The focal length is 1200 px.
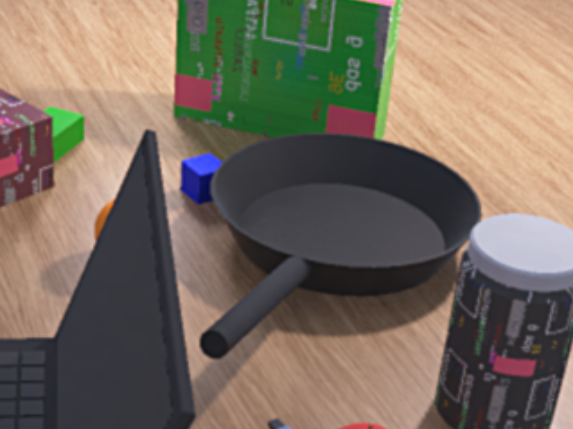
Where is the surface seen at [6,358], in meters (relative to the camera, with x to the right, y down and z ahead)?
(-0.204, 0.105, 0.870)

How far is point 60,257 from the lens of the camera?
40.00 inches

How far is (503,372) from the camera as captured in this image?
2.651 feet

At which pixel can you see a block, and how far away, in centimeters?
[198, 178], 109.9 centimeters

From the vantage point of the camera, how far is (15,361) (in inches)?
34.13

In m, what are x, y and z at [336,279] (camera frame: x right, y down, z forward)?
(0.041, 0.053, 0.977)

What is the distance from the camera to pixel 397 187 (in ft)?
3.768

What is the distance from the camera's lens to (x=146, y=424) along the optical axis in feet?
2.003

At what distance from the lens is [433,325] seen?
97.3 cm

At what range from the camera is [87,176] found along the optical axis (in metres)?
1.142

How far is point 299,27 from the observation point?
3.873ft
